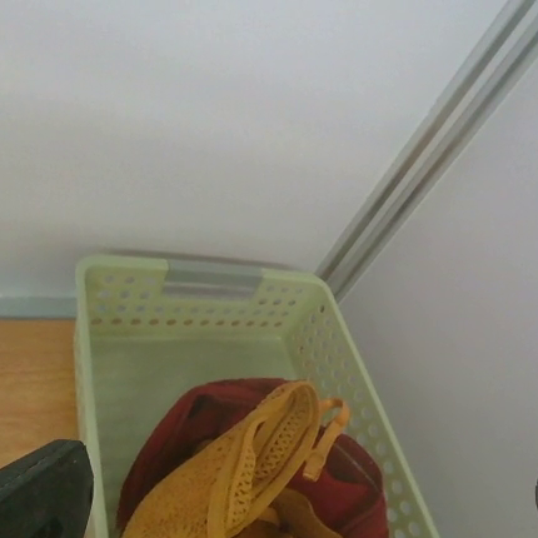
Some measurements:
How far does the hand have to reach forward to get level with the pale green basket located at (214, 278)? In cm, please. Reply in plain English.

The pale green basket located at (214, 278): 28.8 cm.

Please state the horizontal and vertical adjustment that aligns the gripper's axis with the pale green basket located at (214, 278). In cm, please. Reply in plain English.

It's 8.1 cm to the left and 8.6 cm down.

